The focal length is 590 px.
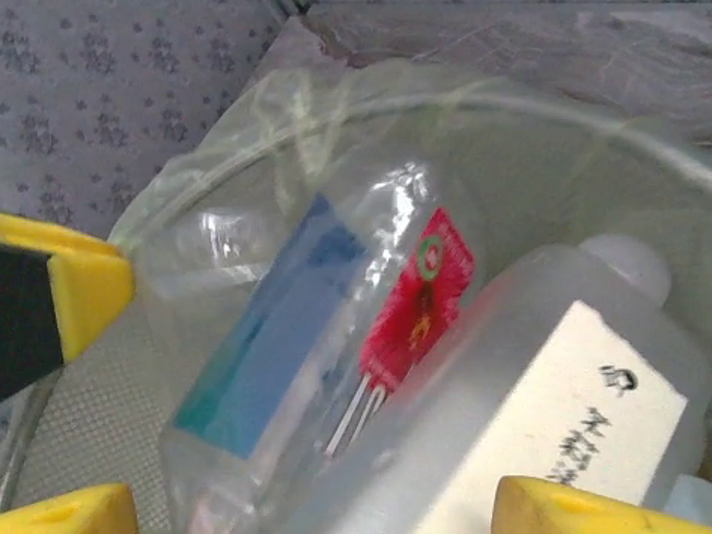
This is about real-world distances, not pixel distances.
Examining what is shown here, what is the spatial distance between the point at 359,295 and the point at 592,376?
65 mm

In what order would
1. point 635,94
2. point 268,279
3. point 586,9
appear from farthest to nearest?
1. point 586,9
2. point 635,94
3. point 268,279

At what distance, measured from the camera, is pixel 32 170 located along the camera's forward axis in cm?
64.1

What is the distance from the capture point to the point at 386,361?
171mm

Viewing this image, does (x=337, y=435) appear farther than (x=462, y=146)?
No

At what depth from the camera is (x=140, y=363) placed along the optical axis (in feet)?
0.764

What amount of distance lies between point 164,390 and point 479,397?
145mm

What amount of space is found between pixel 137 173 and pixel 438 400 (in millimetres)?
687

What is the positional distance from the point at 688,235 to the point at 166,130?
2.320 feet

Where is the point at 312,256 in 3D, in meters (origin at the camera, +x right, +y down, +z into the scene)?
(-0.014, -0.003, 0.187)

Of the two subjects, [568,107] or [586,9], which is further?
[586,9]

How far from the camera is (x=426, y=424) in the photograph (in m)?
0.137

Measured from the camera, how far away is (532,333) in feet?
0.498

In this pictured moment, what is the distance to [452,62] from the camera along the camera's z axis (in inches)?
24.16

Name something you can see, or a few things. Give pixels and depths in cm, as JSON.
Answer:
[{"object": "binned bottles", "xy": [277, 331], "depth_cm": 17.3}]

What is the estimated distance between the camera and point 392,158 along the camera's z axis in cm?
20.1

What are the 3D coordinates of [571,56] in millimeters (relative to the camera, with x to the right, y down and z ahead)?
(191, -188, 546)

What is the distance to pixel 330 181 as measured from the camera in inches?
8.16
